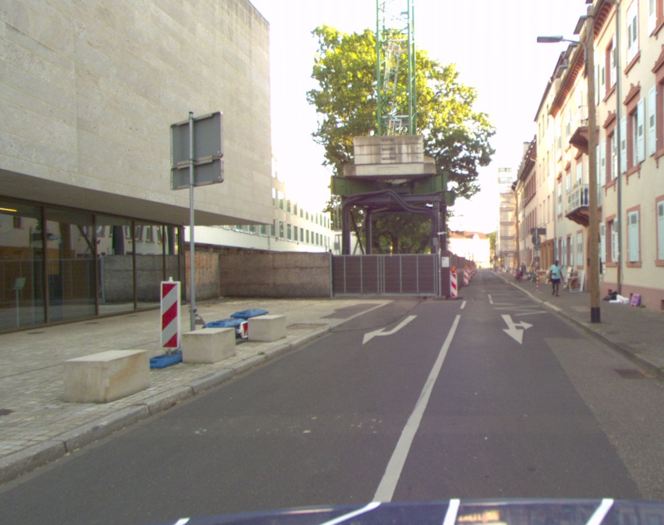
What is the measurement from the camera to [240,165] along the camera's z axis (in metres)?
16.1

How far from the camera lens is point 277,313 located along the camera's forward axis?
16008mm

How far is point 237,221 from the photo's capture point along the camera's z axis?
52.7 ft

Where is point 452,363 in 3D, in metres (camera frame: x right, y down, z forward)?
(2.03, 1.71, 7.30)

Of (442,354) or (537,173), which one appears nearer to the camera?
(442,354)

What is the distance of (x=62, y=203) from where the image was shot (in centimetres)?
1190

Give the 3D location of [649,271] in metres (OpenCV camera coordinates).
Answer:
(9.29, 0.24, 11.40)

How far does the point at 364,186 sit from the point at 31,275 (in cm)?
1528

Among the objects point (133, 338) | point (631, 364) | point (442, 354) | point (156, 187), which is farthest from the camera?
point (156, 187)

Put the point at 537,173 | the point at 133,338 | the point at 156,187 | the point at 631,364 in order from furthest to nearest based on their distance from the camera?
the point at 537,173, the point at 156,187, the point at 133,338, the point at 631,364

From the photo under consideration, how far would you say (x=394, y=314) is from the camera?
14.8 metres

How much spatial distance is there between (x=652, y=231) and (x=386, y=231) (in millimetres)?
32474

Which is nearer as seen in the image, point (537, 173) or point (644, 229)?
point (644, 229)

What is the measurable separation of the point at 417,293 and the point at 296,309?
5.58 m

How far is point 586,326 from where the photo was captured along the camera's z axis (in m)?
9.81

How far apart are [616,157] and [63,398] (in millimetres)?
16346

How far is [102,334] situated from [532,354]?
10.0 metres

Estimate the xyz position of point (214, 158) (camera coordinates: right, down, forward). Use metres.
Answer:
(-1.74, -1.68, 8.20)

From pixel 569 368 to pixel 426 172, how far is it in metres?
19.1

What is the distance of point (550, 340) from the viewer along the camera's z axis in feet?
28.8

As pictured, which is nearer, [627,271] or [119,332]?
[119,332]

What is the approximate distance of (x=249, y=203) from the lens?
16.6 m

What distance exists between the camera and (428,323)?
1248 cm
